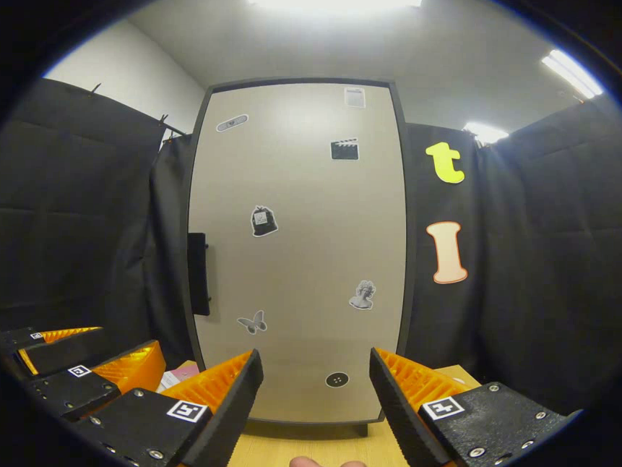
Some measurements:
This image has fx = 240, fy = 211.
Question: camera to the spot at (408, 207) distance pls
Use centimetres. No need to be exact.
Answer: That's 34 centimetres.

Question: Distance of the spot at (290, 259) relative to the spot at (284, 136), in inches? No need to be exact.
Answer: Close to 9 inches.

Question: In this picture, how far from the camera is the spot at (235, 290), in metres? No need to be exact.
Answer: That's 0.36 metres.

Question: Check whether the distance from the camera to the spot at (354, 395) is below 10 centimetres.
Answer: no

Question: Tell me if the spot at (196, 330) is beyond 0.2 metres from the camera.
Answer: yes

